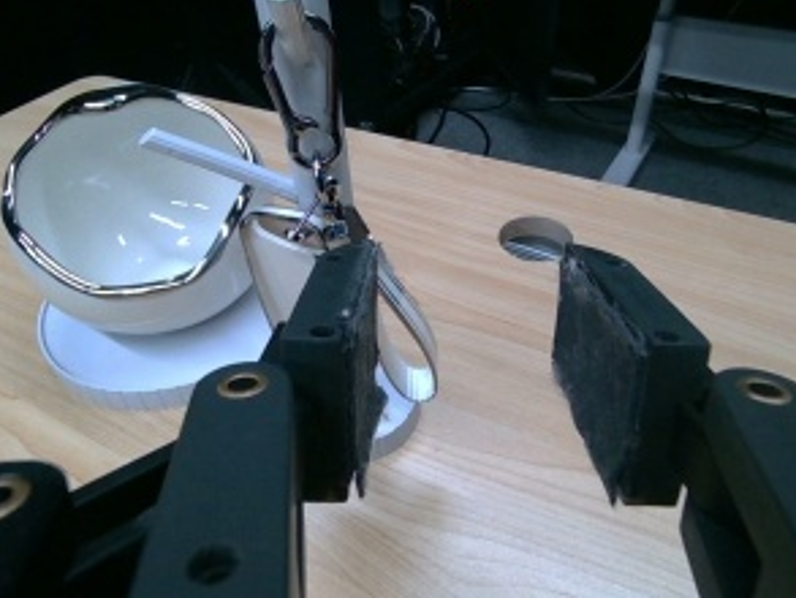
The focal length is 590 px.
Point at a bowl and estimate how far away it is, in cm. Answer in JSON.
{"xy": [118, 216], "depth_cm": 34.6}
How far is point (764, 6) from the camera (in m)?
1.52
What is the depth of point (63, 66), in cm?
127.9
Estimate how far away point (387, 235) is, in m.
0.41
